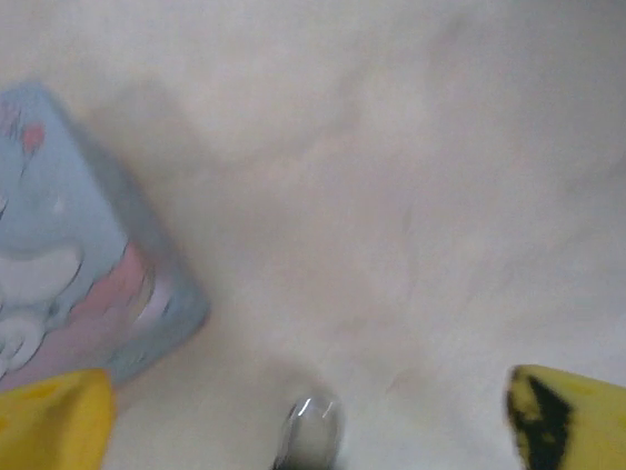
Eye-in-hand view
Give the depth of the spot at 370,250 relative to the camera. Answer in millimeters. Number only.
232
Give the depth of the spot at 145,89 relative to the camera. Answer in millimeters. Number only.
276
Give the depth of the spot at 131,410 relative to the camera. Answer in millimeters. Number only.
218
